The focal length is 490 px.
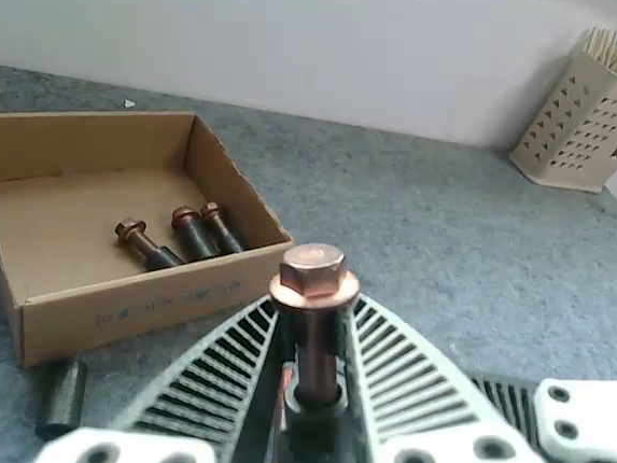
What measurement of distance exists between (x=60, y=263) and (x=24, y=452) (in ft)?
0.365

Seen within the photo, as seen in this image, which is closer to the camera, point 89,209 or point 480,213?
point 89,209

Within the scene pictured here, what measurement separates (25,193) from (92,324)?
0.128 meters

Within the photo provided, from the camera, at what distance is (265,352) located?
107 millimetres

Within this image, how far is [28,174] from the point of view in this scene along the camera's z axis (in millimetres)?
324

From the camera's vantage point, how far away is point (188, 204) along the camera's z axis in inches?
14.51

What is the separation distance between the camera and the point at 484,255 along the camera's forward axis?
1.523 feet

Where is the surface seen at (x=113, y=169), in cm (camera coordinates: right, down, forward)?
(-14.2, -4.5, 35.7)

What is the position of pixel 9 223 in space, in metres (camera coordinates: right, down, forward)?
(-0.182, -0.005, 0.301)

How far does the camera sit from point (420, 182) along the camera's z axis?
0.525 metres

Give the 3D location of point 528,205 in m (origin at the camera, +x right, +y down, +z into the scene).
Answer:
(0.263, -0.032, 0.578)

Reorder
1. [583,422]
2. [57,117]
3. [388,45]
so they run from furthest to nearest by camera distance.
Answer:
1. [388,45]
2. [57,117]
3. [583,422]

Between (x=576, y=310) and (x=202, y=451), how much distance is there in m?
0.461

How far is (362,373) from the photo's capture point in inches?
3.74

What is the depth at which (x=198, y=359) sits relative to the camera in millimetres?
102

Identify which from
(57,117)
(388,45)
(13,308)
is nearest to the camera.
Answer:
(13,308)

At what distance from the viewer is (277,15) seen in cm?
44.7

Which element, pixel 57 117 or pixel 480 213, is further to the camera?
pixel 480 213

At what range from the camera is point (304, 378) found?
4.67 inches

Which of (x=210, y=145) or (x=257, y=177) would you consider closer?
(x=210, y=145)

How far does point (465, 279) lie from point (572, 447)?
1.063 feet

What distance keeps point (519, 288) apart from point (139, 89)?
0.397 metres

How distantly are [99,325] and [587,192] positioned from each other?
661mm
